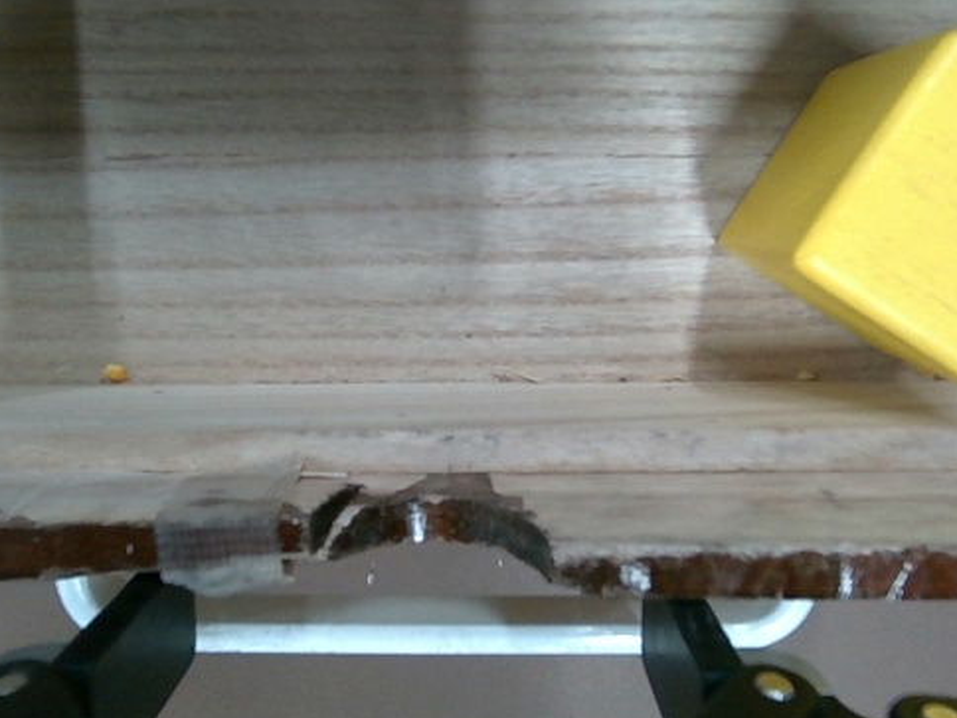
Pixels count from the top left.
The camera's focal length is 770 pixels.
### gripper to the yellow block seen at (922, 200) move?? left right up down fwd back
In centimetres, please. Round it.
right 9 cm; up 8 cm; back 2 cm

